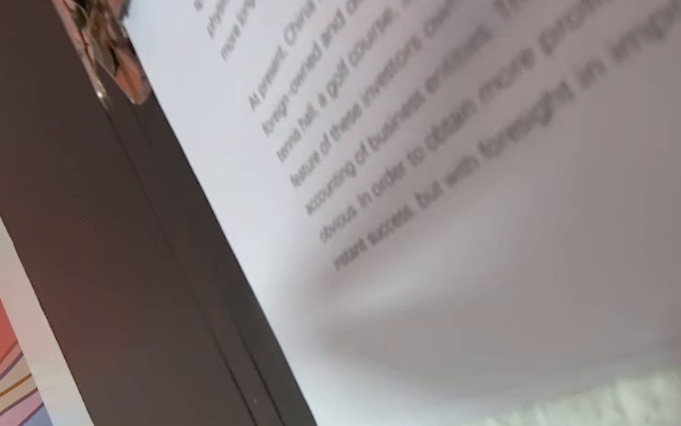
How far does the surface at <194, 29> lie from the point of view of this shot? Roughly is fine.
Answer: ~5 in.
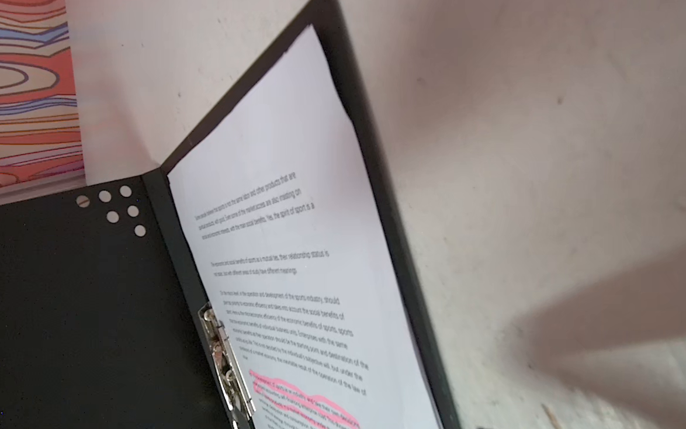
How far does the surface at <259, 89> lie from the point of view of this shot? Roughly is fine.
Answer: ~6 in.
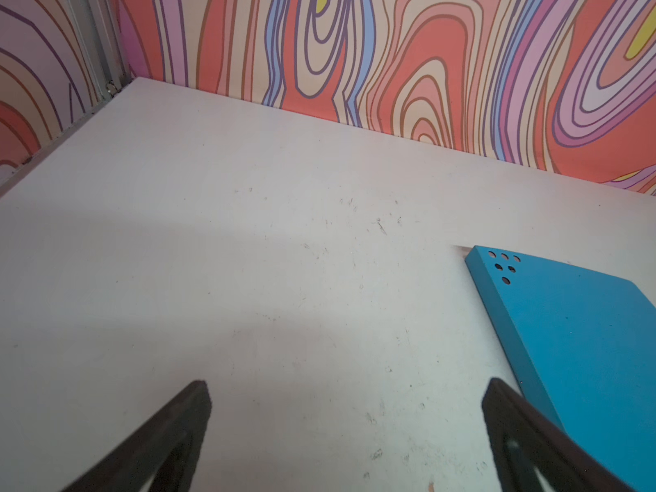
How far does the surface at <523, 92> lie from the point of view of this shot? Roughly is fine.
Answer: ~17 in.
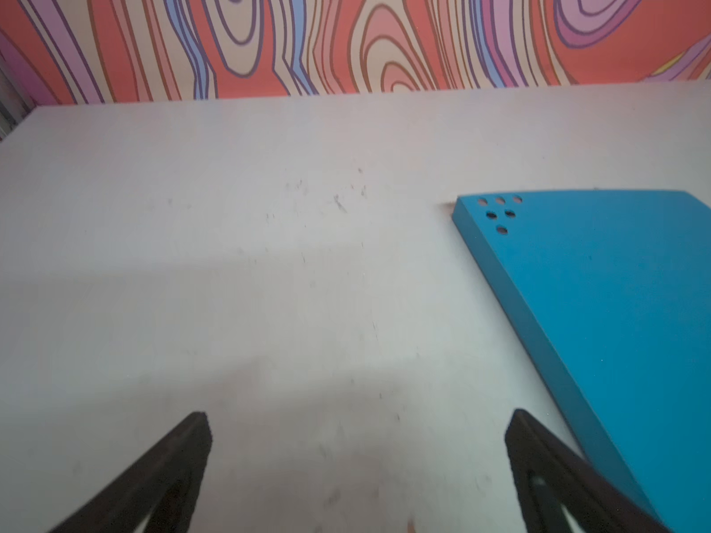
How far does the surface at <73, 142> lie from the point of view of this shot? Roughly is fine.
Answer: ~11 in.
